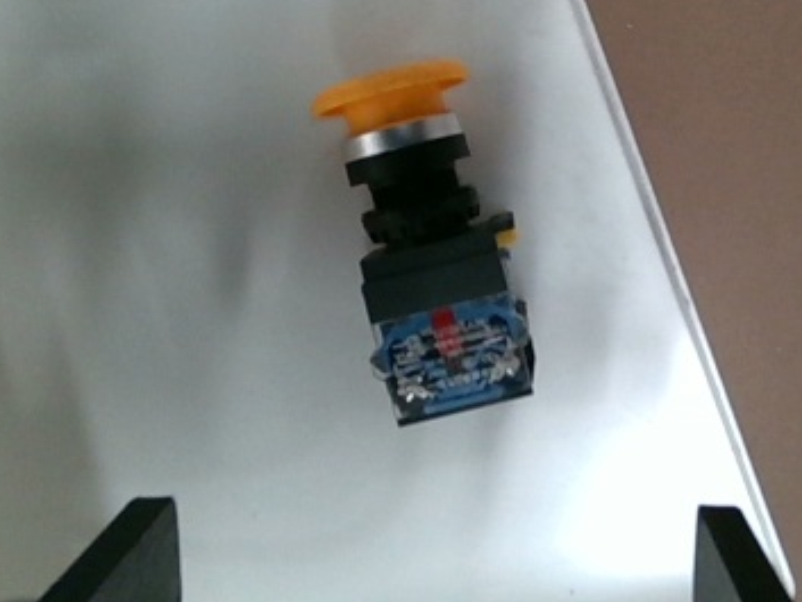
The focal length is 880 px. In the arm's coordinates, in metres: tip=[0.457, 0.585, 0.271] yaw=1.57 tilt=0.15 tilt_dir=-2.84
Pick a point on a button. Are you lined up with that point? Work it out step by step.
Button: at (428, 253)
Going straight down, the gripper lands at: (470, 442)
Offset right in the picture ≈ -0.008 m
Offset up in the picture ≈ 0.049 m
Picture right, in the arm's axes = (cos(yaw), sin(yaw)) = (cos(1.57), sin(1.57)) = (0.001, 1.000)
Picture up, in the arm's axes = (-sin(yaw), cos(yaw)) = (-1.000, 0.001)
Move = offset right × picture right + offset up × picture up = -0.008 × (0.001, 1.000) + 0.049 × (-1.000, 0.001) = (-0.049, -0.008) m
New position = tip + move = (0.457, 0.585) + (-0.049, -0.008) = (0.408, 0.577) m
Distance to move = √((-0.049)² + (-0.008)²) = 0.050 m
Lined up (within 0.02 m)? 0.050 ≥ 0.02, so no
